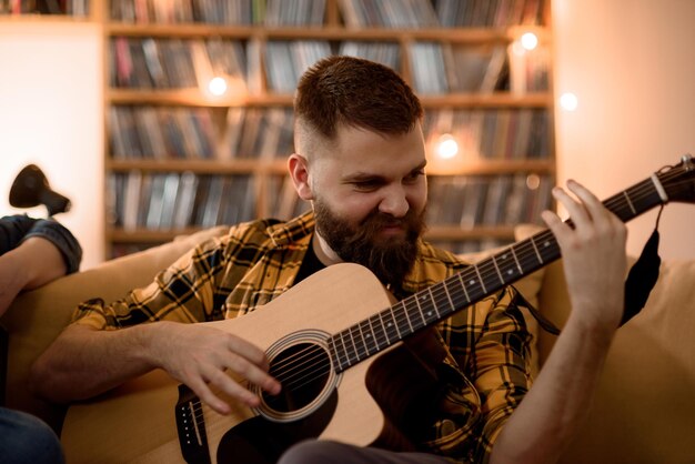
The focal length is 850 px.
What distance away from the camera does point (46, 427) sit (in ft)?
4.05

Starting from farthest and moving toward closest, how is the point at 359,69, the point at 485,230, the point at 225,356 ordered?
the point at 485,230 > the point at 359,69 > the point at 225,356

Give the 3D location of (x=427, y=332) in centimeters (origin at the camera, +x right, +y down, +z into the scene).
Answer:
(11, 14, 120)

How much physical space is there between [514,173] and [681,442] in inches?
96.3

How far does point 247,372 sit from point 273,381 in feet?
0.14

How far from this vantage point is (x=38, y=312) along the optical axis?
5.44 ft

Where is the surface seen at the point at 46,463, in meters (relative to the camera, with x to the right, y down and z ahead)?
(-0.42, 0.32, 1.19)

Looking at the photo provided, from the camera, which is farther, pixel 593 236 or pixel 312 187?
pixel 312 187

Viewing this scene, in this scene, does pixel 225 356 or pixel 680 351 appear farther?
pixel 680 351

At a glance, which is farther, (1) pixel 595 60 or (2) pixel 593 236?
(1) pixel 595 60

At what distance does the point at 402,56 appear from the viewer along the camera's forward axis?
378cm

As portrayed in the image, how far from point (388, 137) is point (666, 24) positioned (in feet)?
4.37

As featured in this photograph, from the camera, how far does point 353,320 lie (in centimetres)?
124

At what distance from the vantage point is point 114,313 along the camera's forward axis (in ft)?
5.24

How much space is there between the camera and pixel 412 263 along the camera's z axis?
141cm

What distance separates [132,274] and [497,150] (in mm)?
2384

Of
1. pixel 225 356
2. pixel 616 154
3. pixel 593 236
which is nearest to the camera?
pixel 593 236

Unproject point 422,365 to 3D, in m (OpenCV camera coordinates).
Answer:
(0.11, 0.19, 1.20)

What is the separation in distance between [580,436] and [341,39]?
2601 millimetres

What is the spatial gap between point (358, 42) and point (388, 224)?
2528mm

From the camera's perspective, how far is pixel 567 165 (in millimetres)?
3648

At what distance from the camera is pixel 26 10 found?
12.8 ft

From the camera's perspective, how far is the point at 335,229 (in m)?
1.46
